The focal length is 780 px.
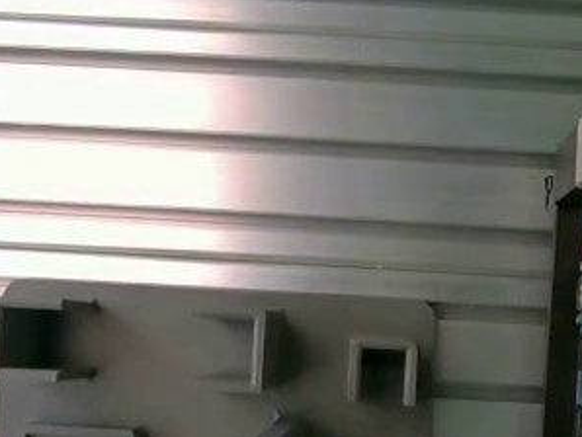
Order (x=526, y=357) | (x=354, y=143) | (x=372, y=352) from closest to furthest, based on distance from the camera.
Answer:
(x=372, y=352), (x=526, y=357), (x=354, y=143)

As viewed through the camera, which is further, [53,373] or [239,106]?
[239,106]

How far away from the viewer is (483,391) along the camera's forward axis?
1.240ft

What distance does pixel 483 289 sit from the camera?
0.39m

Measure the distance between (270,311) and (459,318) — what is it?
9.6cm

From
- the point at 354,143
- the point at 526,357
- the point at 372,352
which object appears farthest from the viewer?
the point at 354,143

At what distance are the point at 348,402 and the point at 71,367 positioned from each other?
0.14 meters

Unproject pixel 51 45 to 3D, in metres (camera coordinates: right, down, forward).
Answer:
(-0.122, -0.088, 0.432)

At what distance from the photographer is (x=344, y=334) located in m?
0.39

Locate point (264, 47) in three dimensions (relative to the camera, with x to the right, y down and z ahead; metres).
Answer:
(-0.012, -0.087, 0.417)

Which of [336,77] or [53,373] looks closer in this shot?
[53,373]

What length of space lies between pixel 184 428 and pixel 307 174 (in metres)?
0.14

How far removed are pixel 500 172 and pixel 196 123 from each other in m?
0.16

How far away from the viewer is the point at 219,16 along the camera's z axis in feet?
1.39

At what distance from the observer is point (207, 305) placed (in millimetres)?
395

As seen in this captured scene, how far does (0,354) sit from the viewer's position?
1.200 ft

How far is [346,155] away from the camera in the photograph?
403 mm

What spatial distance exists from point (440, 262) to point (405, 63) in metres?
0.10

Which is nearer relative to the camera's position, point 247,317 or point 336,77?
point 247,317

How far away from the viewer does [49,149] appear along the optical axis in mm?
423

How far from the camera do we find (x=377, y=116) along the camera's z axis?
40.4 centimetres

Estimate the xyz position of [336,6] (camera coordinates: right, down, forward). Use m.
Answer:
(0.025, -0.108, 0.415)

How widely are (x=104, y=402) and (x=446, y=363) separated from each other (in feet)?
0.57
